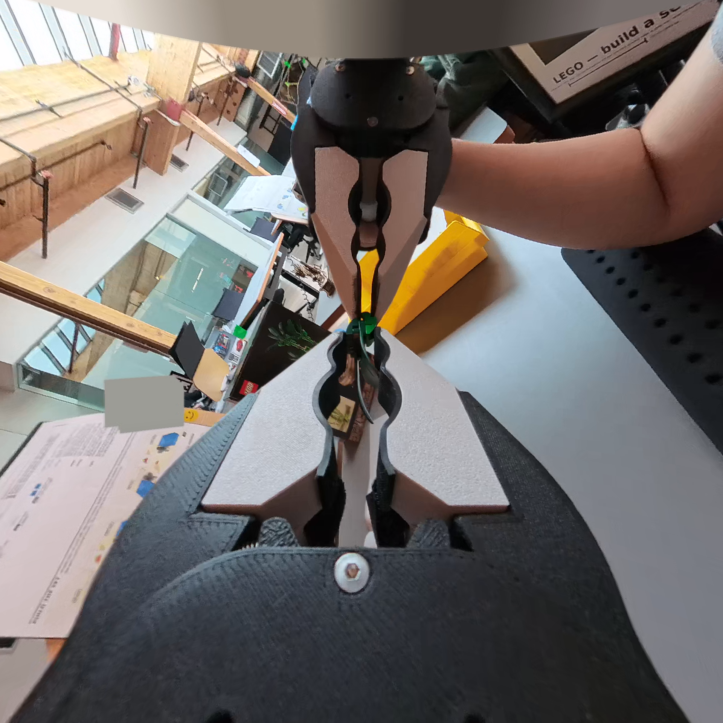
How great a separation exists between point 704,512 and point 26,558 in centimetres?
71.5

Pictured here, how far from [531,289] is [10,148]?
5019 millimetres

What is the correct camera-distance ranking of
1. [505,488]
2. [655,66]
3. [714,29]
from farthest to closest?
[655,66], [714,29], [505,488]

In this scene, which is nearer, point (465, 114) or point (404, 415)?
point (404, 415)

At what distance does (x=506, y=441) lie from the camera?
7.9cm

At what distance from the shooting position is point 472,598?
0.155 feet

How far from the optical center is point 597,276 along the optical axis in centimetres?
34.3

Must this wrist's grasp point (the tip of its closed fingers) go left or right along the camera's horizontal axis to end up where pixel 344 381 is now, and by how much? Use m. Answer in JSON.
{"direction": "left", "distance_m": 0.034}

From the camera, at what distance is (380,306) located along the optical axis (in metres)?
0.160

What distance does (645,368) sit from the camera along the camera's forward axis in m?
0.288

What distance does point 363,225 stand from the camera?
0.745 ft

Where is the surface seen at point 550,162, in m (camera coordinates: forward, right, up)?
(0.249, 0.155, 0.163)

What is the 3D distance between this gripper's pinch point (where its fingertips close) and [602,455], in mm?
284

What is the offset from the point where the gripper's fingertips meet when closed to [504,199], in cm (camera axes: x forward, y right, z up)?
(10.8, 12.4, 12.5)

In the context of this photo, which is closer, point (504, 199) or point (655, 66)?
point (504, 199)

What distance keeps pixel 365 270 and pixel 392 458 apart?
70.2 cm

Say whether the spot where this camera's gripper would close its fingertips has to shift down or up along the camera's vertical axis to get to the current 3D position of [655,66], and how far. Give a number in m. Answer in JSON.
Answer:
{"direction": "up", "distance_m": 0.369}

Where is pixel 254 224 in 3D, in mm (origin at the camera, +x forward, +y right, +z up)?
(4622, -1626, 2080)

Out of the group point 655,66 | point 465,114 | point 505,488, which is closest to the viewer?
point 505,488

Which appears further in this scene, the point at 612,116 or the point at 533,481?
the point at 612,116

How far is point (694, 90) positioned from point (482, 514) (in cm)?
33.5

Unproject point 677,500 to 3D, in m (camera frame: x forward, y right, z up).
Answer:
(0.237, 0.247, -0.109)

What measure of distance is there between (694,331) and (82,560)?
0.716m

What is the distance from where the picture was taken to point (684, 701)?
19.7cm

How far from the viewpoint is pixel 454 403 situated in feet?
0.298

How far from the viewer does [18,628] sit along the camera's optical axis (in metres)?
0.345

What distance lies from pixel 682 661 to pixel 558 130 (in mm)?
923
